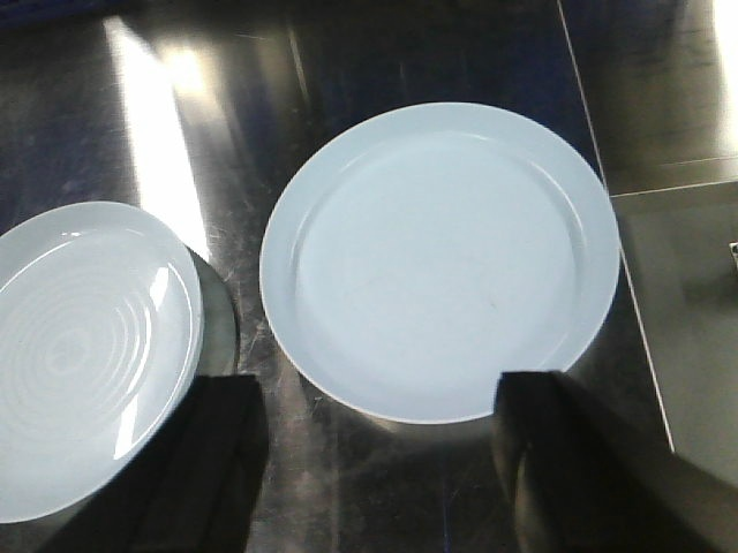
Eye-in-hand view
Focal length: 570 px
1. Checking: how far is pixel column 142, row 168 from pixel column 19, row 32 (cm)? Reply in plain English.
Going straight from pixel column 142, row 168 to pixel column 19, row 32 covers 22.3 cm.
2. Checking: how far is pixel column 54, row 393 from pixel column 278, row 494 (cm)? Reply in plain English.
Going straight from pixel column 54, row 393 to pixel column 278, row 494 covers 14.9 cm.
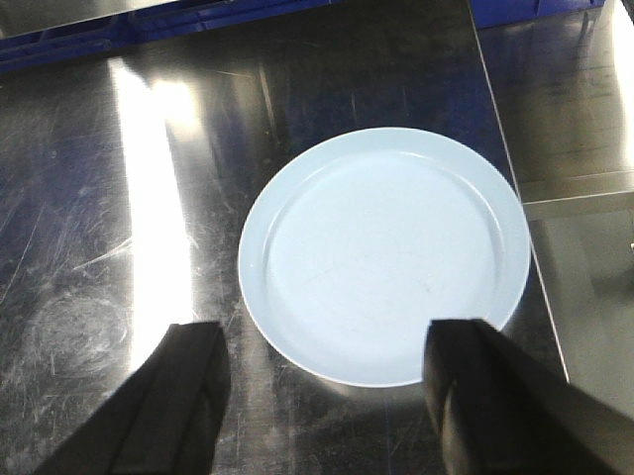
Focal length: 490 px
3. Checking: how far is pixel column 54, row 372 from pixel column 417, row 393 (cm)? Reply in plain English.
Going straight from pixel column 54, row 372 to pixel column 417, row 393 covers 24.4 cm.
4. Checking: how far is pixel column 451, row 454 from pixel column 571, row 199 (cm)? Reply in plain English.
Going straight from pixel column 451, row 454 to pixel column 571, row 199 covers 77.8 cm.
